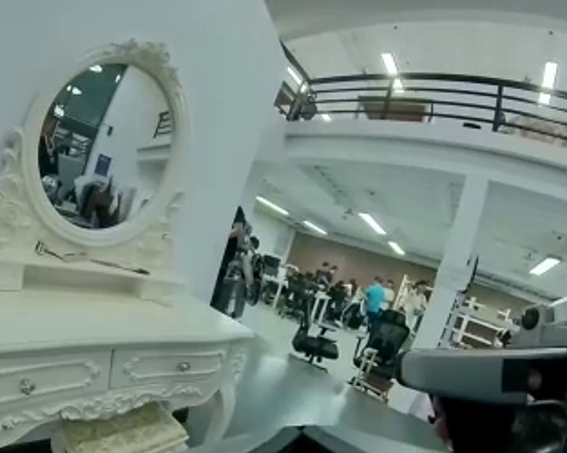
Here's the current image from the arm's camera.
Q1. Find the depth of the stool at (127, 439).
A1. That's 0.57 m.

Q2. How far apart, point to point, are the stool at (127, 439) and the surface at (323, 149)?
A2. I'd say 3.40 m.

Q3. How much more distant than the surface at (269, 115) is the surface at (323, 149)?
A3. Just about 2.07 m.

